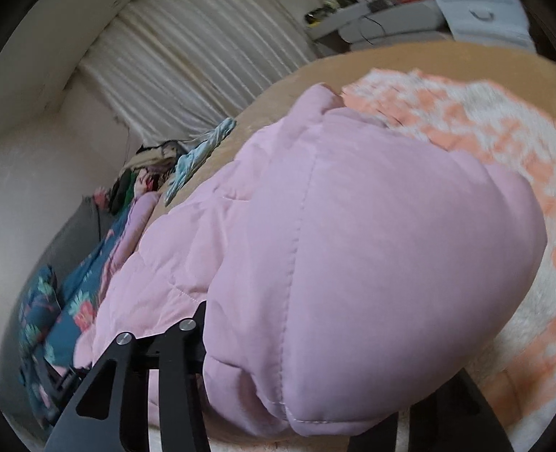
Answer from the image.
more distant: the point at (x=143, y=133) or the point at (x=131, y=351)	the point at (x=143, y=133)
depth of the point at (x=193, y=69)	1851 millimeters
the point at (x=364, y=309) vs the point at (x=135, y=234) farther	the point at (x=135, y=234)
